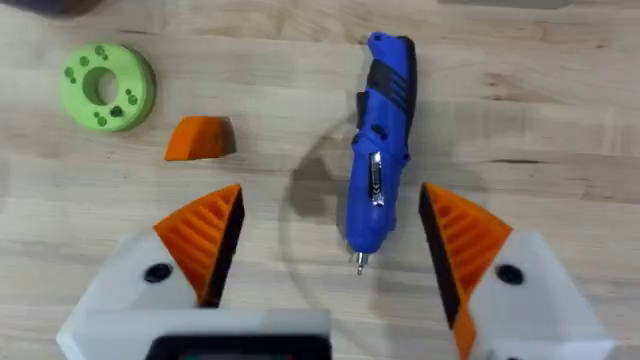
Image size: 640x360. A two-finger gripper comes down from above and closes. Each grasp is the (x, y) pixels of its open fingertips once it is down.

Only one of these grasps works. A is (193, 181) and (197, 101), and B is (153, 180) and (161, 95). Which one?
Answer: A

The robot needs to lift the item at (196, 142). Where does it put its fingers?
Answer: [[186, 111], [201, 170]]

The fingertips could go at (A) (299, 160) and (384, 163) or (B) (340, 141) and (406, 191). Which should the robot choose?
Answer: B

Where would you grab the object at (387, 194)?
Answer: [[340, 142], [420, 149]]

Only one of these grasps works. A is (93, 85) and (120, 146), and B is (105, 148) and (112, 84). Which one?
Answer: B

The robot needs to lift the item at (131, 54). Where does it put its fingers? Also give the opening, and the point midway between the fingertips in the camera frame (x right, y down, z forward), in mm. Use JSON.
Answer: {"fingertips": [[137, 44], [137, 134]], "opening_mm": 90, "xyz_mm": [-190, -86, 371]}

